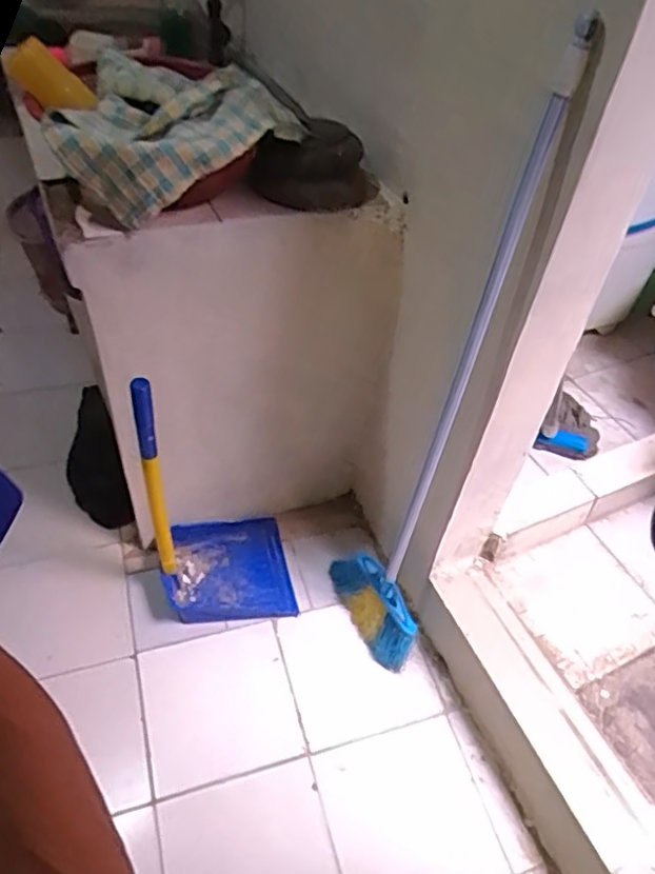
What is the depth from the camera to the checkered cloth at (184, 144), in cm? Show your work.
Opposite edges: (68, 176), (251, 75)
Real span across the line of sight ≈ 33.9 cm
Span in the image = sqrt((251 - 68)^2 + (176 - 75)^2) = 209 px
Focal length ≈ 660 px
Depth = focal length * real span / span in the image = 660 * 33.9 / 209 = 107.1 cm
